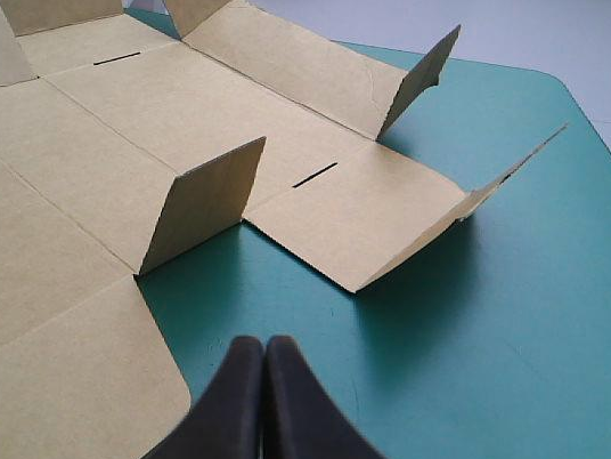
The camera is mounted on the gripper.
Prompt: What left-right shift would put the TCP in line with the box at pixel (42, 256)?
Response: Approximately 13.7 centimetres left.

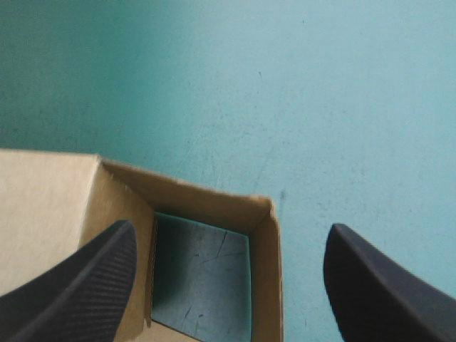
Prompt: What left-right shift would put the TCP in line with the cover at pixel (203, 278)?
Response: Approximately 2.6 centimetres left.

